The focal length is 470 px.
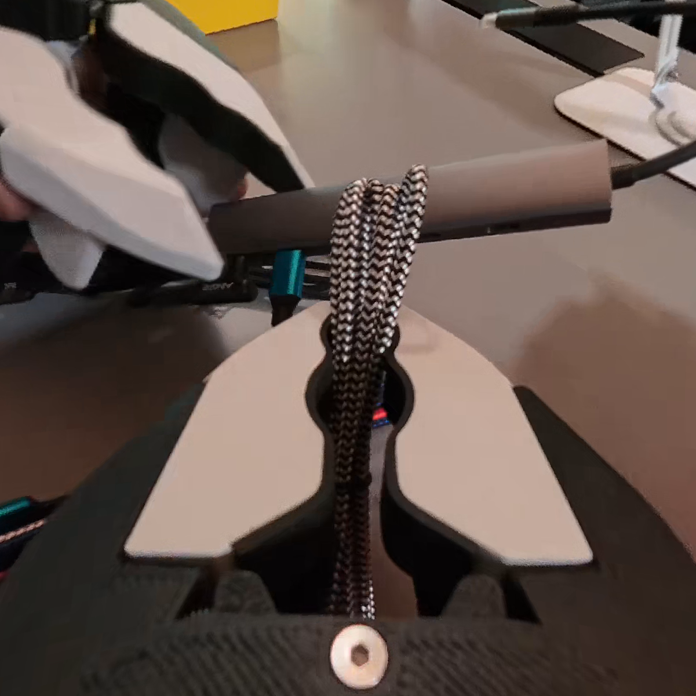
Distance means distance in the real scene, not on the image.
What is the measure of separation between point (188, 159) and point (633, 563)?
0.18 metres

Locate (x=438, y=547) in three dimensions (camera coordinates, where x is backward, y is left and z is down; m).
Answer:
(-0.070, -0.014, 0.030)

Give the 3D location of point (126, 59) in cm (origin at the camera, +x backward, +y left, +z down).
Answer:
(-14.9, 7.0, -9.2)

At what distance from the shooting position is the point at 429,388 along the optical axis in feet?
0.31

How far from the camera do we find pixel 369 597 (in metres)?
0.13

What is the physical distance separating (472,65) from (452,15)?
12.7 centimetres

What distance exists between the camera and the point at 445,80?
416 mm

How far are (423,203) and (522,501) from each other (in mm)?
71

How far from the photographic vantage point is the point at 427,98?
0.39m

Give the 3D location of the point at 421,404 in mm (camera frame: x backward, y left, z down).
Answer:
(-91, -15, 11)

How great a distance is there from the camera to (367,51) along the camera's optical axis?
1.438ft

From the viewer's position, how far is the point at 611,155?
0.36 m

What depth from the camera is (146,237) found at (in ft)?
0.39

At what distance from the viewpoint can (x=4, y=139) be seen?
0.11 meters

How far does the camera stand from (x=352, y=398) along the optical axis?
0.382 ft
